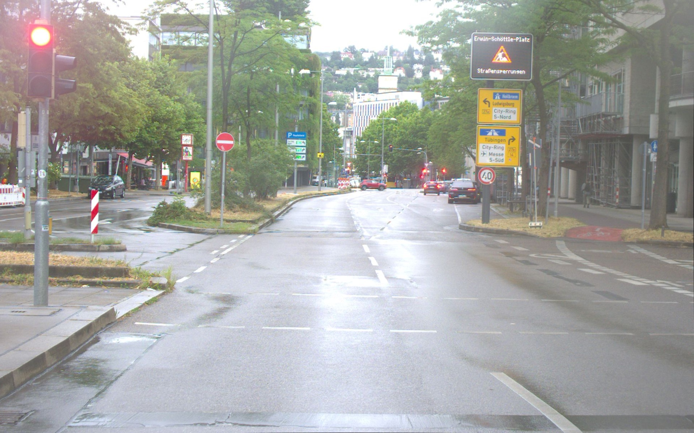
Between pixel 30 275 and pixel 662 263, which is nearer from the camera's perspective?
pixel 30 275

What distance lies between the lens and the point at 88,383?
385 inches

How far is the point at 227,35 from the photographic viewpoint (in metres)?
50.3

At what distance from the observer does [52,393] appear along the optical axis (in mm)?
9387

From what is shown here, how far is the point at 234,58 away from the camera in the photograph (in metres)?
49.7

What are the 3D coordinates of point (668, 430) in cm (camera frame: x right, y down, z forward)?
(208, 140, 798)

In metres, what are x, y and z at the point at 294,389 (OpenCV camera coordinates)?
(-0.39, 1.37, 9.59)

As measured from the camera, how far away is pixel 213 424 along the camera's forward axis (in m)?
8.06

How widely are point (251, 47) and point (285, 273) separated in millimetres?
31178

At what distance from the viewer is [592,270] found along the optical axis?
24918 mm

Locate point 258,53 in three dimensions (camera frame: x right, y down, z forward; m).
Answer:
(-4.04, -7.41, 58.36)

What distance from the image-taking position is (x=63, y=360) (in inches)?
416

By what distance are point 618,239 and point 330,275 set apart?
1717 centimetres

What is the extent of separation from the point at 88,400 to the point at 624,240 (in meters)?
29.1

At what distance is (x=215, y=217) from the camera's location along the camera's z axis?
43044mm

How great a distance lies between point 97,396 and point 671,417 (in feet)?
13.5

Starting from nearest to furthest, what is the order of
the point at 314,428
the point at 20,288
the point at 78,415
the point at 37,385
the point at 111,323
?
1. the point at 314,428
2. the point at 78,415
3. the point at 37,385
4. the point at 111,323
5. the point at 20,288

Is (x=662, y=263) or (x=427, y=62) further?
(x=427, y=62)

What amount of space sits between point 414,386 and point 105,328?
153 inches

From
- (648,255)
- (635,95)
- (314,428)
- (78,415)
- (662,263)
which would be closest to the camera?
(314,428)

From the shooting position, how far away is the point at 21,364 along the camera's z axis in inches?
383

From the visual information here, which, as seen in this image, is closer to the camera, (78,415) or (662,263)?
(78,415)

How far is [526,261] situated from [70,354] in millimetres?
17596
